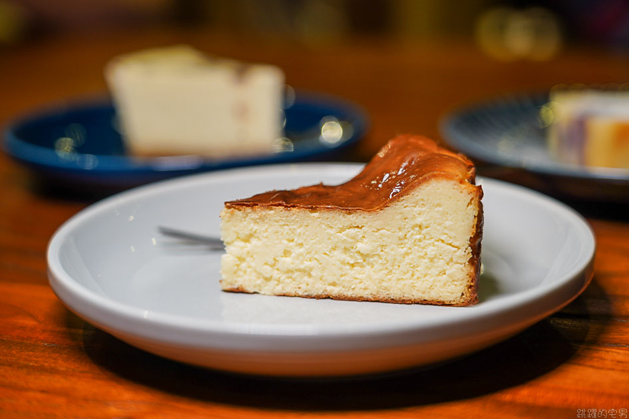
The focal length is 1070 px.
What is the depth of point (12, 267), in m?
0.41
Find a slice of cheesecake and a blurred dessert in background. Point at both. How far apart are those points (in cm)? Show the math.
Slice of cheesecake: pixel (365, 233), depth ~ 36.1 cm
Blurred dessert in background: pixel (196, 104), depth ~ 59.7 cm
Difference across the image ~ 10.6 cm
Depth difference = 59.7 - 36.1 = 23.6 cm
Straight-line distance = sqrt(difference across the image**2 + depth difference**2) = sqrt(10.6**2 + 23.6**2) = 25.9 cm
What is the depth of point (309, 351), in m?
0.29
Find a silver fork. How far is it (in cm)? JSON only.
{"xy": [192, 237], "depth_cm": 40.7}
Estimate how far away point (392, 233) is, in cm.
35.9
